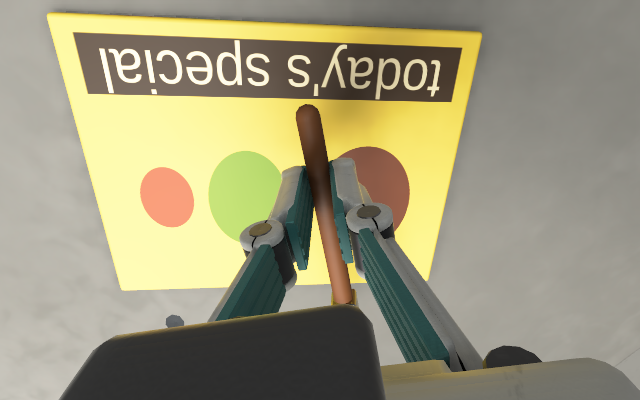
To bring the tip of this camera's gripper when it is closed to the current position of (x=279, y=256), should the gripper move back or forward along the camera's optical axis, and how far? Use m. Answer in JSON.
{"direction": "back", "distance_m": 0.045}

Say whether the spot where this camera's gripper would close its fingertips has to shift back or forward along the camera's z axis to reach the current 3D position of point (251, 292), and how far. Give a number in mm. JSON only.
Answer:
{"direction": "back", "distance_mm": 68}

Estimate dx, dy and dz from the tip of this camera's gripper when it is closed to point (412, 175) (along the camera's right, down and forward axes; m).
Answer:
(0.069, -0.017, 0.086)

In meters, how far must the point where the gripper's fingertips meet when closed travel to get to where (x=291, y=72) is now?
0.093

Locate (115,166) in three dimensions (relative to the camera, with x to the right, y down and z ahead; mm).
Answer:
(-139, -23, 234)

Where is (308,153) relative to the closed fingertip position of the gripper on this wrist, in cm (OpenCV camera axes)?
(-0.6, -2.1, -0.4)

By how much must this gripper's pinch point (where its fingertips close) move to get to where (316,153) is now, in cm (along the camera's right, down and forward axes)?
(-0.2, -2.1, -0.5)

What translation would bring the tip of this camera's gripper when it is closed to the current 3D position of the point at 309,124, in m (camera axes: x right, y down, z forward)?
(-0.006, -0.034, -0.011)

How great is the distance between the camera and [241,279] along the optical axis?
0.107 m

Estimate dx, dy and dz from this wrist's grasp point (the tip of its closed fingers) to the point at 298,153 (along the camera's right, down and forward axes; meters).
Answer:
(-0.016, -0.031, 0.070)

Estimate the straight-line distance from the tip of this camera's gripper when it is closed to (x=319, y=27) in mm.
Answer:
109

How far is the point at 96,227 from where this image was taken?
0.851 feet

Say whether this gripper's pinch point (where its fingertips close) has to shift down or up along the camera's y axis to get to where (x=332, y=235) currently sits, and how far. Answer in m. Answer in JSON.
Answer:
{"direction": "down", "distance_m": 0.021}

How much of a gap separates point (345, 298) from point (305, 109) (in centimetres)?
11.5

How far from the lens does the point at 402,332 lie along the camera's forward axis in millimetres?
90

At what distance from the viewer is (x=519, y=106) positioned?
0.817 ft

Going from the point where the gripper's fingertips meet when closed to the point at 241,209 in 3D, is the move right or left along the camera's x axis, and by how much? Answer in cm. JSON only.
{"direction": "left", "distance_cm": 5.9}

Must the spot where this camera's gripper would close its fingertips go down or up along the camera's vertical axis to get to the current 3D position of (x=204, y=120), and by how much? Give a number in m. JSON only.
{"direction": "up", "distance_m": 0.051}
